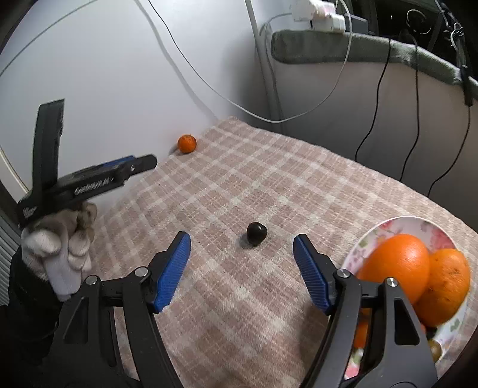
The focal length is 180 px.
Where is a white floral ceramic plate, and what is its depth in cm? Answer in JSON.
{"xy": [395, 225], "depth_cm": 13.4}
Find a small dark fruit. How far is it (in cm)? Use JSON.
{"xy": [256, 233], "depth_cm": 18.9}
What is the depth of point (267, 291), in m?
0.158
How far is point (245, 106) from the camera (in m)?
0.453
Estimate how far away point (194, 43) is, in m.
0.282
